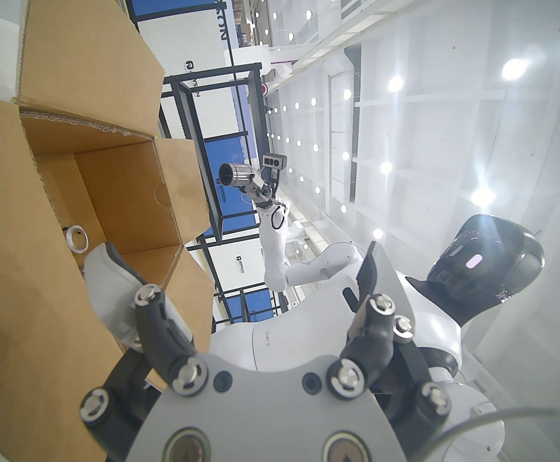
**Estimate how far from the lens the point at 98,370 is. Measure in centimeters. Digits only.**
14.4

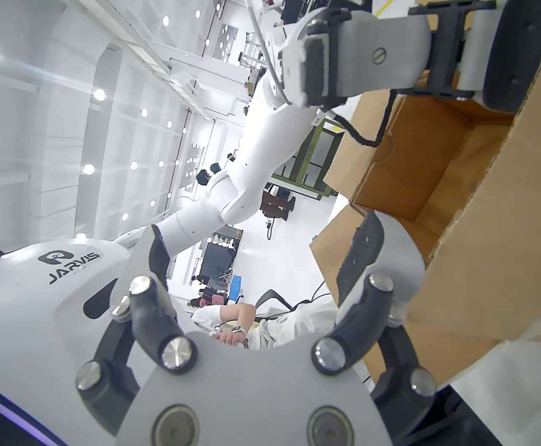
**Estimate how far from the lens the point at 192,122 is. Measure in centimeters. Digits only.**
652.5

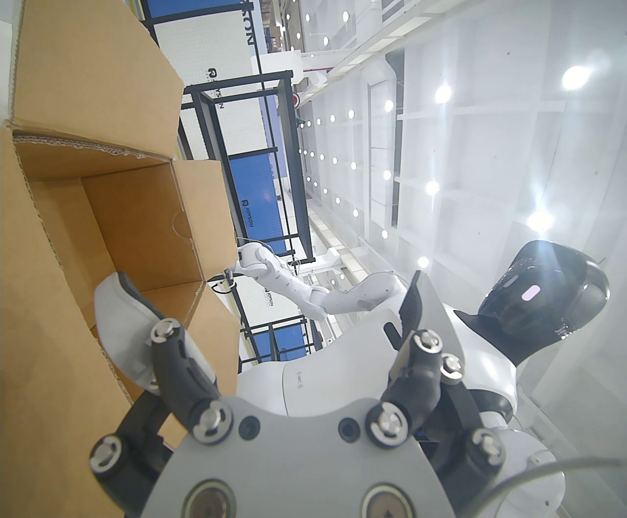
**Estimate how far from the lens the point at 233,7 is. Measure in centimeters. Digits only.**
202.7

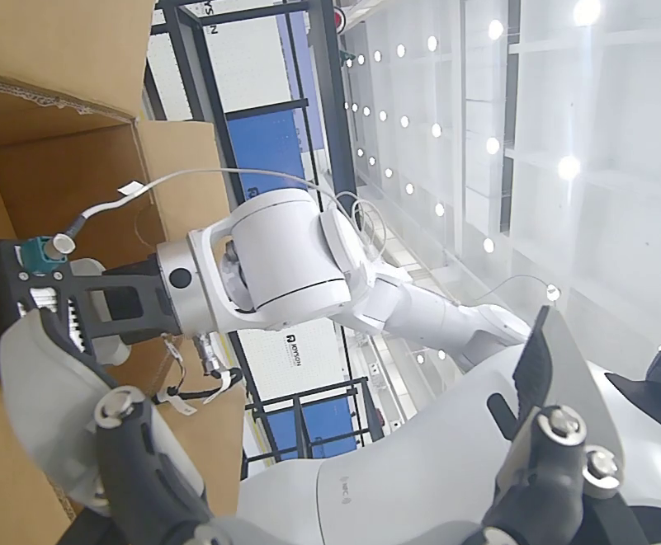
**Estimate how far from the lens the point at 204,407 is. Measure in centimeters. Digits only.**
39.3

